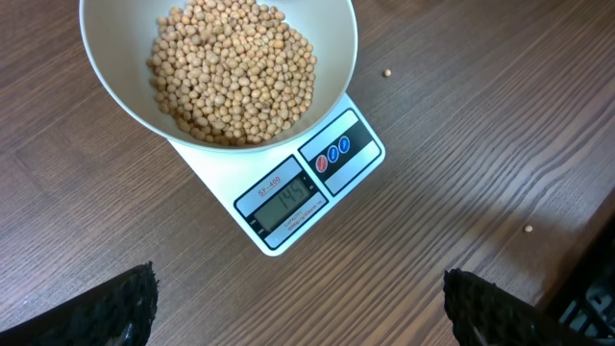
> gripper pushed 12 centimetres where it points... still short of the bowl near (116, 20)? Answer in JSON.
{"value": true}
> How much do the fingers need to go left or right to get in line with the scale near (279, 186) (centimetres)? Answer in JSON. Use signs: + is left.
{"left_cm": 2.5}
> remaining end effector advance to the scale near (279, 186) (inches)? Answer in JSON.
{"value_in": 6.6}
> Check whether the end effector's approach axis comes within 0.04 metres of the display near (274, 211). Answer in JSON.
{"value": false}
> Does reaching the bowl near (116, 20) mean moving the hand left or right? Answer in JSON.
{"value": "left"}
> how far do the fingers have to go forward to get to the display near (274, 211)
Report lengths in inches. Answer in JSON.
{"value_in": 6.2}
